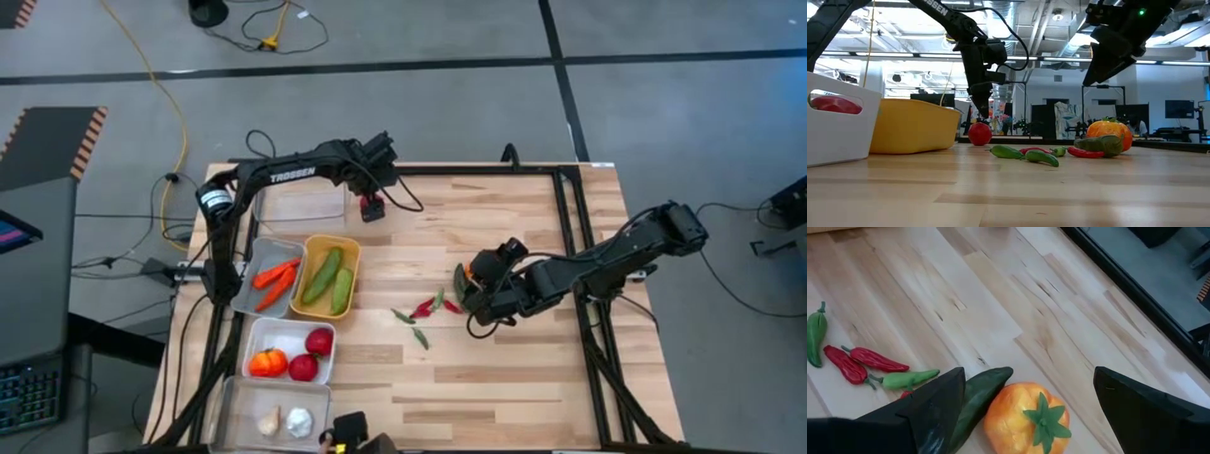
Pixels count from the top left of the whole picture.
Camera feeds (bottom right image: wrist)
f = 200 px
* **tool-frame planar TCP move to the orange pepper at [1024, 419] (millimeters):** 0 left / 66 down
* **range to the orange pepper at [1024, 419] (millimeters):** 173
